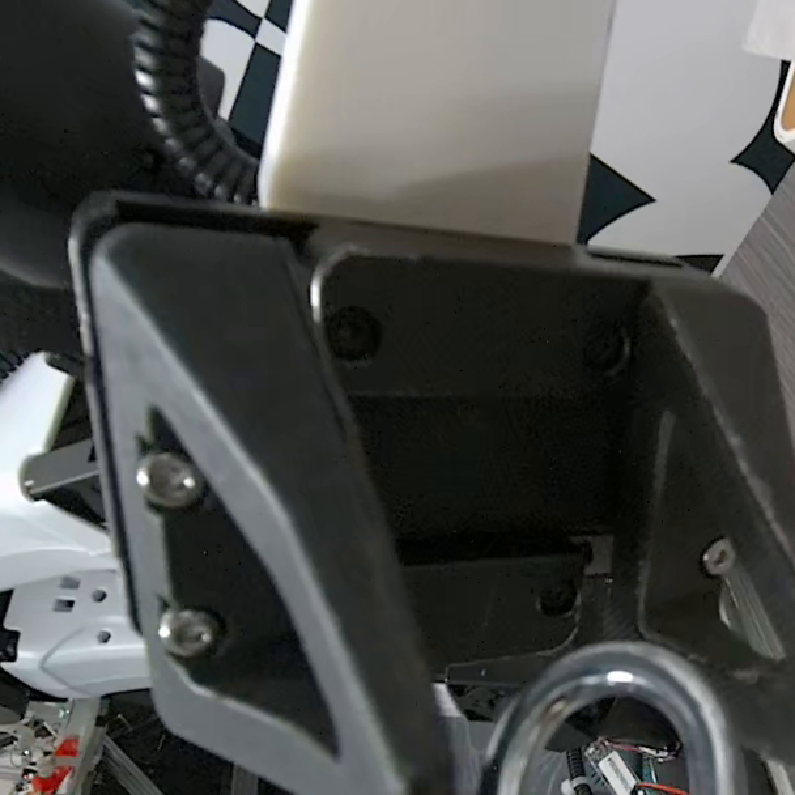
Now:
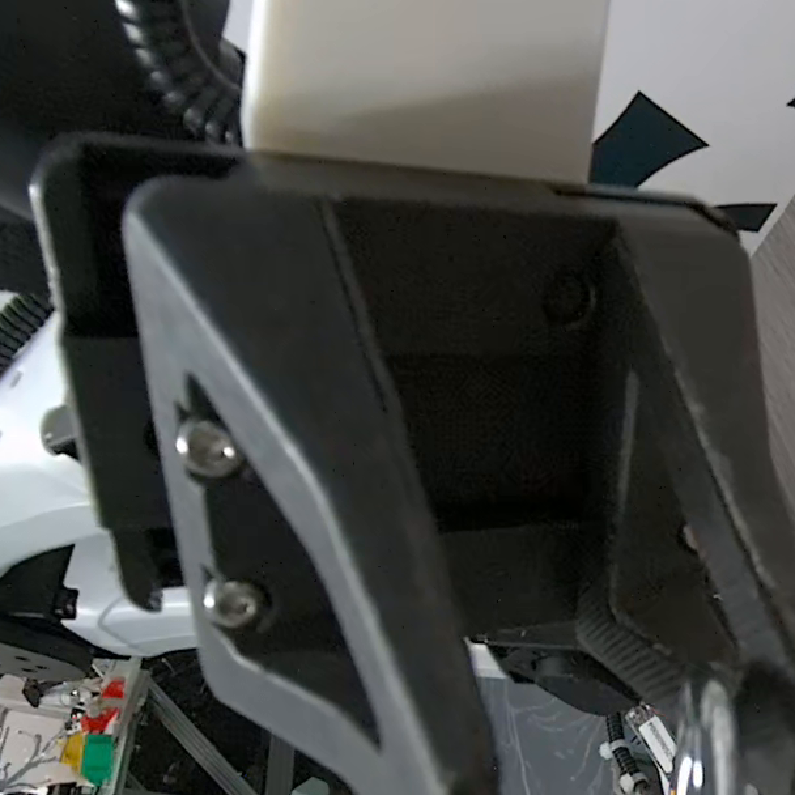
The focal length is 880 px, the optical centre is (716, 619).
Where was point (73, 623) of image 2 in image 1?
[13, 665]
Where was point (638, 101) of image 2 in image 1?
[591, 161]
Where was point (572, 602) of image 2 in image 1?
moved
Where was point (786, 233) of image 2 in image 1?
[731, 282]
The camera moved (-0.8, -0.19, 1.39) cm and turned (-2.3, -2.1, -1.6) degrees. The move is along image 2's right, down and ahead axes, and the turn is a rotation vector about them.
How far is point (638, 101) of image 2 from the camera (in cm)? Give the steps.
Match in image 1: (591, 161)
Lens distortion: small, but non-square pixels can throw off triangulation
Depth ≈ 58.1 cm
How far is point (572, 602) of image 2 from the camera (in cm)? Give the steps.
Match in image 1: it moved, so can't triangulate
Depth ≈ 16.0 cm
